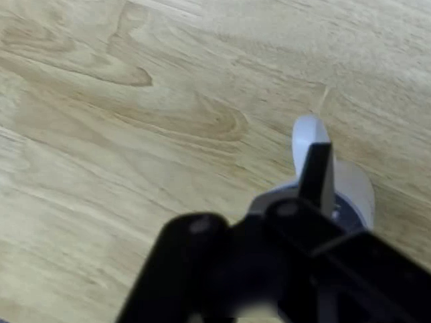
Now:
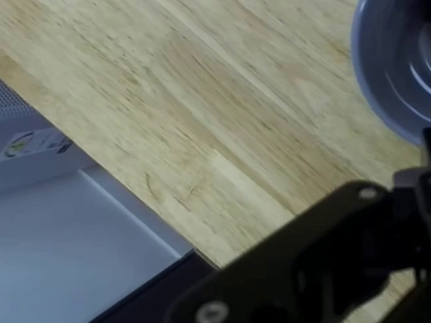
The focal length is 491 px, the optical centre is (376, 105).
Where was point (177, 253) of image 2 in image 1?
out of view
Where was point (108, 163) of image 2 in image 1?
out of view
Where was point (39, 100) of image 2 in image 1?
[14, 316]
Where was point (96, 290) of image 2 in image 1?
out of view
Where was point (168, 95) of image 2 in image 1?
[121, 286]
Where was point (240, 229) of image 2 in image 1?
out of view
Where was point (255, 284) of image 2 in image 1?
on the gripper
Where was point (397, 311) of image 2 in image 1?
on the gripper
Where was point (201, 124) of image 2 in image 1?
hidden
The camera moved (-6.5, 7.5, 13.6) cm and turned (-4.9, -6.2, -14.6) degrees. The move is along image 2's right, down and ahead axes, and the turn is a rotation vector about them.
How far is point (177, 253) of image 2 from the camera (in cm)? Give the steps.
Match in image 1: out of view, so can't triangulate
Depth by eye ≈ 111.7 cm
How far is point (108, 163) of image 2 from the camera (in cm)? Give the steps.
Match in image 1: out of view, so can't triangulate
Depth by eye ≈ 36.7 cm
